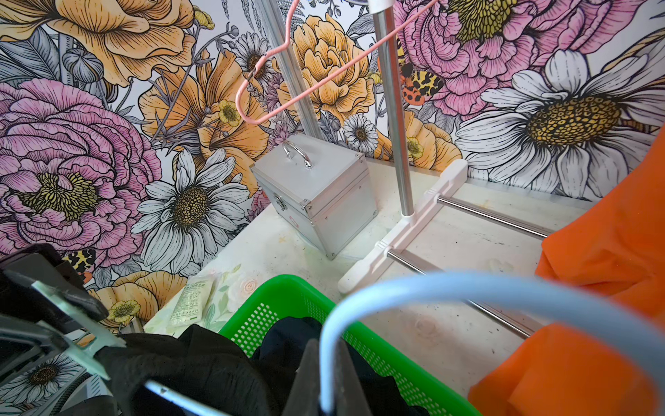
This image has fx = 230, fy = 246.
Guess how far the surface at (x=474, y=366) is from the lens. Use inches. 12.7 inches
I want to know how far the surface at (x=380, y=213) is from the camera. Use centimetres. 55.6 centimetres
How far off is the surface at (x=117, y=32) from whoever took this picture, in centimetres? 43.6 centimetres
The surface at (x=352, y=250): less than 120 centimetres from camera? yep
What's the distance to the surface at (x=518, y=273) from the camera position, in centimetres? 37.8 centimetres
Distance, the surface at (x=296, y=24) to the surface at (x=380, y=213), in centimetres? 49.7 centimetres
